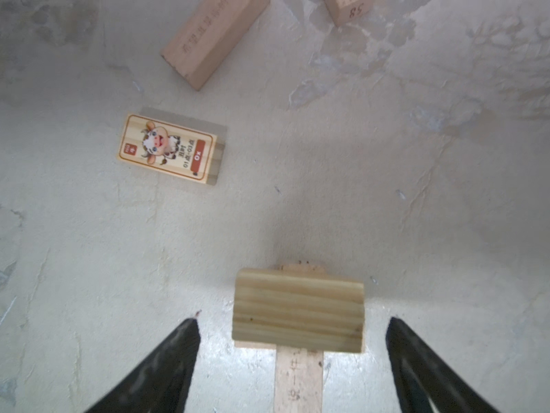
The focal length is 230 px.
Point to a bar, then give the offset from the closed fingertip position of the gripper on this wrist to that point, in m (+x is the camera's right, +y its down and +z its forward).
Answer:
(298, 379), offset (0.006, 0.034, 0.025)

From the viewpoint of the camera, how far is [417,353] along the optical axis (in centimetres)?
7.2

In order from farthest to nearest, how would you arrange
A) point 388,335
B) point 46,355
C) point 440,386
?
1. point 46,355
2. point 388,335
3. point 440,386

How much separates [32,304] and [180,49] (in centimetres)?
19.0

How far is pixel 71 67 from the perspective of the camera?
0.175m

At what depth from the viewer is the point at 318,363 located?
11.8 centimetres

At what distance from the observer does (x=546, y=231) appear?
0.128 metres

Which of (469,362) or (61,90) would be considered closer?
(469,362)

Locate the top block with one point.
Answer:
(297,309)

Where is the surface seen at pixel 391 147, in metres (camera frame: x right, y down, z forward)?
(0.075, -0.035, 0.142)

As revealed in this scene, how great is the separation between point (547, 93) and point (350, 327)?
0.180 meters

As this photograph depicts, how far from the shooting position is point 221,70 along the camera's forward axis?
0.159 meters

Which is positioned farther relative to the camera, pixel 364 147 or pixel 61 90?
pixel 61 90

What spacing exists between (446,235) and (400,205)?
1.29 inches

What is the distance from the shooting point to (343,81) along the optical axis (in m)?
0.147

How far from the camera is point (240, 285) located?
11.2 centimetres

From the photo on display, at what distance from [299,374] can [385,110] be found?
15.2 cm

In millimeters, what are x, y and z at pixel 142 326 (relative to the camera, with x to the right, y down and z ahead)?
(-87, 75, 163)

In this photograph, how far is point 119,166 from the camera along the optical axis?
6.61 inches
